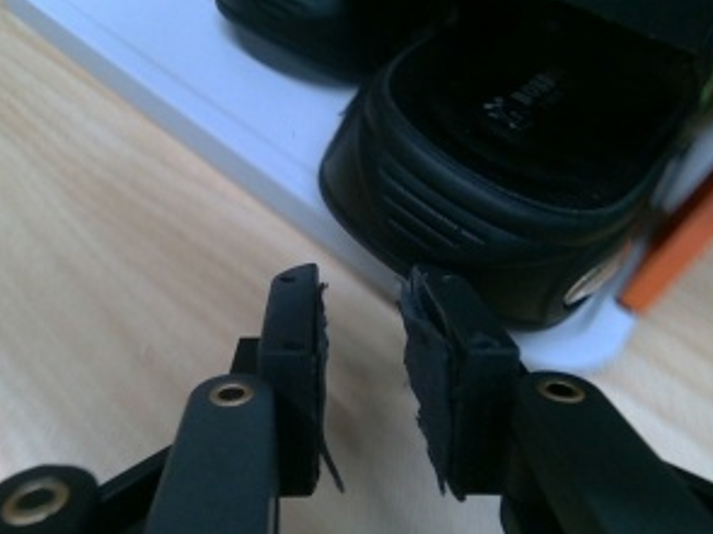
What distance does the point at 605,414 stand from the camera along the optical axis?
64mm

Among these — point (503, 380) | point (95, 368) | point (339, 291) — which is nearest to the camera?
point (503, 380)

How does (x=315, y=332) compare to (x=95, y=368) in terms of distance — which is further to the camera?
(x=95, y=368)

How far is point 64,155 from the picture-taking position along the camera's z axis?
0.149 m

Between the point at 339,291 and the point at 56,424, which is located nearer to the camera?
the point at 56,424

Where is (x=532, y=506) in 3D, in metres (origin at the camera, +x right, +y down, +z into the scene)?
(0.022, 0.030, 0.066)

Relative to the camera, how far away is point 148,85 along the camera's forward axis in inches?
6.18

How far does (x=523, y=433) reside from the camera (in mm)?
65

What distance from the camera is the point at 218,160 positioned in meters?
0.153

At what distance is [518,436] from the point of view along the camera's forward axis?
67 millimetres

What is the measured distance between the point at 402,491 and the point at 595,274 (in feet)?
0.201

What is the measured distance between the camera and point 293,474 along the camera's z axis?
76 millimetres

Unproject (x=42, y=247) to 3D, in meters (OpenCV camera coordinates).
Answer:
(-0.083, -0.005, 0.133)

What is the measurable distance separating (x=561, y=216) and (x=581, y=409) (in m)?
0.033

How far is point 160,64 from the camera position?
0.537 feet

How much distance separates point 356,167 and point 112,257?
77mm

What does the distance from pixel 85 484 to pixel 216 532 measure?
0.018 meters

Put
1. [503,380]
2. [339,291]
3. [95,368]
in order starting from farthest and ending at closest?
1. [339,291]
2. [95,368]
3. [503,380]

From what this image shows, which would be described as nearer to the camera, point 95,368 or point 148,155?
point 95,368

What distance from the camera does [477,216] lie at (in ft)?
0.285

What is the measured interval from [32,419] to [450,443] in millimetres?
92

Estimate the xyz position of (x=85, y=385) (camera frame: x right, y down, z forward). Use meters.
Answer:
(-0.062, 0.027, 0.116)

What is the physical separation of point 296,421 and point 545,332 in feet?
0.252
